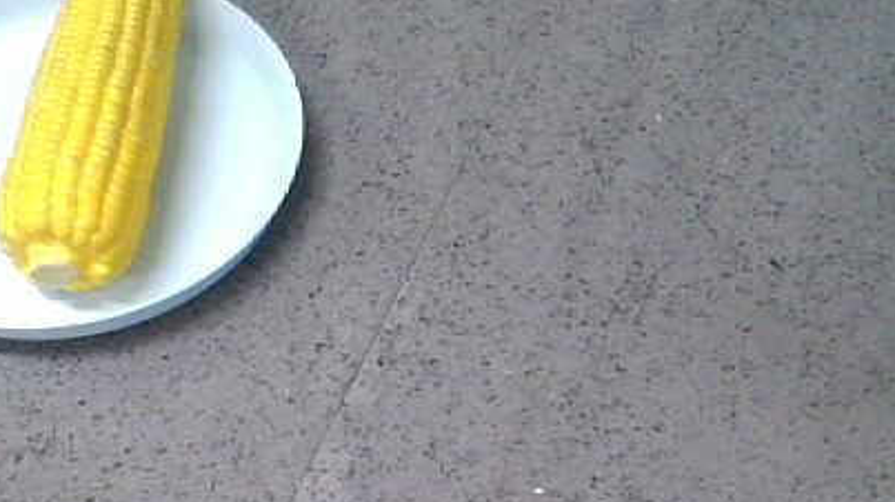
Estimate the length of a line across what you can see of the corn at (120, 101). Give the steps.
Actual size ≈ 4.6 cm
Edge pixels: (36, 77), (166, 115)
Size in the image = sqrt((166 - 36)^2 + (115 - 77)^2) = 135 px
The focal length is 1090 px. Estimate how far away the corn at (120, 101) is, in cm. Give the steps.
Depth = focal length * actual size / size in the image = 1090 * 4.6 / 135 = 37.1 cm
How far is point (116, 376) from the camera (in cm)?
38.0
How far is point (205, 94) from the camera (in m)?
0.444
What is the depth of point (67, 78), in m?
0.380
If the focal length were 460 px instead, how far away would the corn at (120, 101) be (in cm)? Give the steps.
Depth = focal length * actual size / size in the image = 460 * 4.6 / 135 = 15.7 cm
